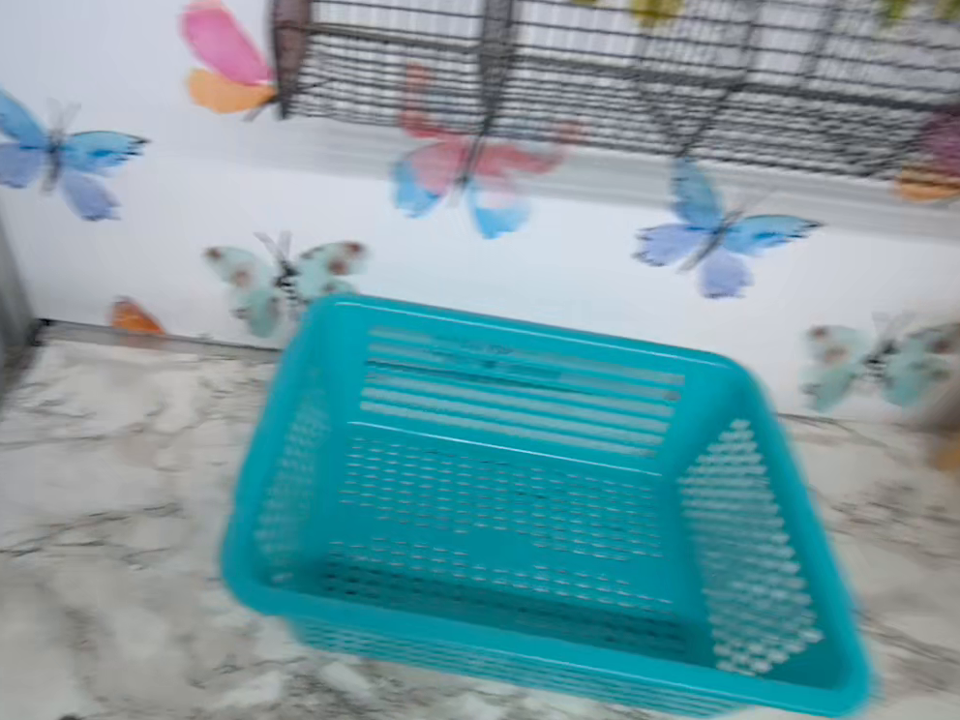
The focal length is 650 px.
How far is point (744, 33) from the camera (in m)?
0.442
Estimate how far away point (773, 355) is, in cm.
60.6
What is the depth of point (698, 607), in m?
0.461
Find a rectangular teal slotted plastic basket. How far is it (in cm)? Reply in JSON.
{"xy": [521, 501], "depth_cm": 51.6}
